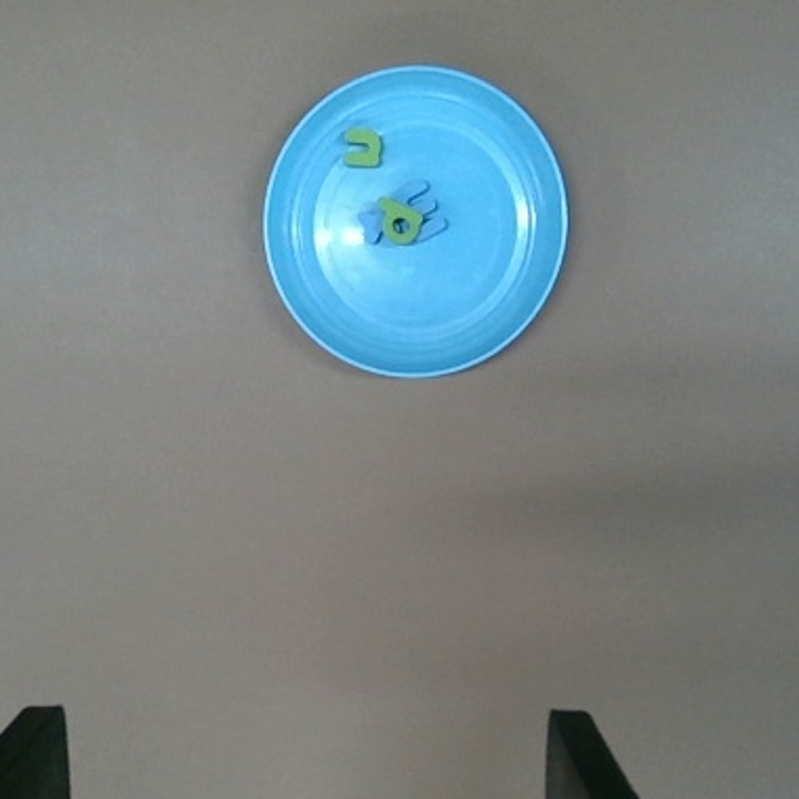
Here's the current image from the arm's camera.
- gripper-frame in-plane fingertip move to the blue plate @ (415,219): right: 1.9 inches, up: 7.1 inches
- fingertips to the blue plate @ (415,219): 17.2 inches
